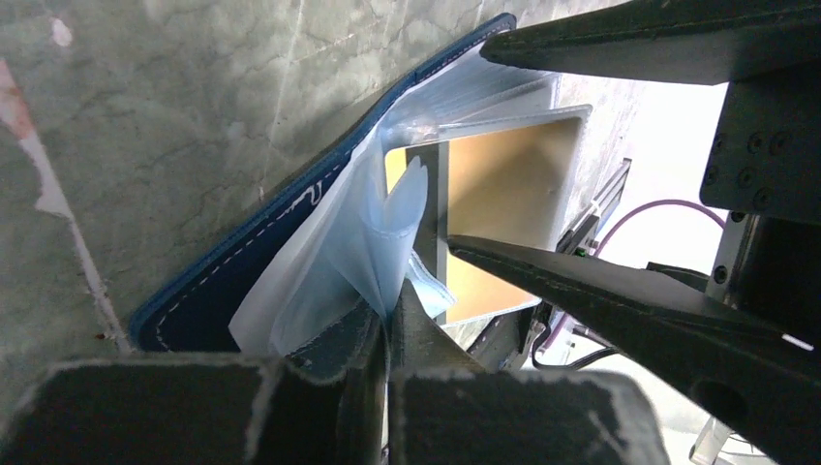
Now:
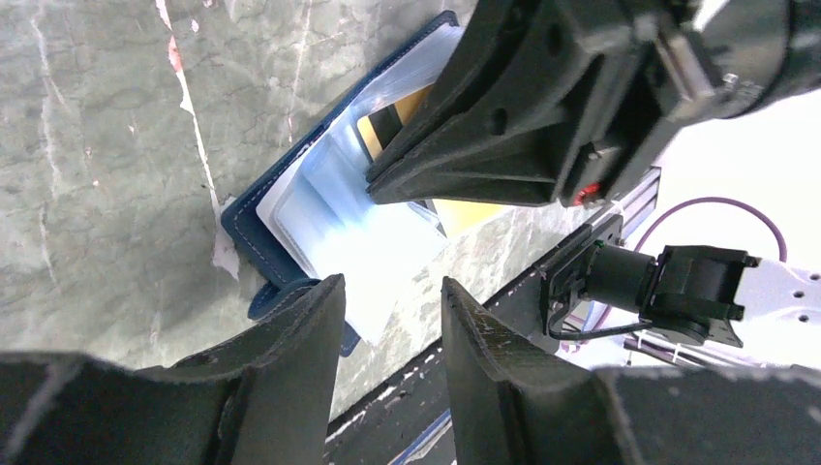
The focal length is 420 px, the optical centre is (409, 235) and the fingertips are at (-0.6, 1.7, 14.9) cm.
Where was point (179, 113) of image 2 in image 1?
[35, 222]
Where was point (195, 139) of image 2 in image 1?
[77, 261]
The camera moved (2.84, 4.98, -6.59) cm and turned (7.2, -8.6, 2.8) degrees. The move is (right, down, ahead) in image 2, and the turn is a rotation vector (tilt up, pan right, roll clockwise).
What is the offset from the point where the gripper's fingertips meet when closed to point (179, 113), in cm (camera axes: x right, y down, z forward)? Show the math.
In image 1: (35, 222)
Lens distortion: small
Corrected for the turn = (35, 222) rotated by (-7.2, 8.6, -2.8) degrees = (135, 289)
Shift in y = 289 - 113 = 176 px
Pixels from centre = 289 - 235 = 54 px
Depth = (focal length * move down - pixels from centre * move ahead) / shift = (420 * 4.98 - 54 * (-6.59)) / 176 = (2091.6 - (-355.86)) / 176 = 2447.46 / 176 = 13.9 cm
Right of the camera = (x - centre x) * depth / focal length = (179 - 409) * 13.9 / 420 = -7.6 cm
Down from the camera = (y - centre y) * depth / focal length = (113 - 235) * 13.9 / 420 = -4.0 cm
Offset = (right, down, depth) - fingertips = (-7.6, -4.0, 13.9) - (-0.6, 1.7, 14.9) = (-7.0, -5.7, -1.0) cm
If I closed now, would that point be between the fingertips? no
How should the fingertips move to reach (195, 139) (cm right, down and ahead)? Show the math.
In image 1: (77, 261)
Lens distortion: small
Corrected for the turn = (77, 261) rotated by (-7.2, 8.6, -2.8) degrees = (167, 323)
Shift in y = 323 - 139 = 184 px
Pixels from centre = 323 - 235 = 88 px
Depth = (focal length * move down - pixels from centre * move ahead) / shift = (420 * 4.98 - 88 * (-6.59)) / 184 = (2091.6 - (-579.92)) / 184 = 2671.52 / 184 = 14.5 cm
Right of the camera = (x - centre x) * depth / focal length = (195 - 409) * 14.5 / 420 = -7.4 cm
Down from the camera = (y - centre y) * depth / focal length = (139 - 235) * 14.5 / 420 = -3.3 cm
Offset = (right, down, depth) - fingertips = (-7.4, -3.3, 14.5) - (-0.6, 1.7, 14.9) = (-6.8, -5.0, -0.4) cm
If I closed now, would that point be between the fingertips? no
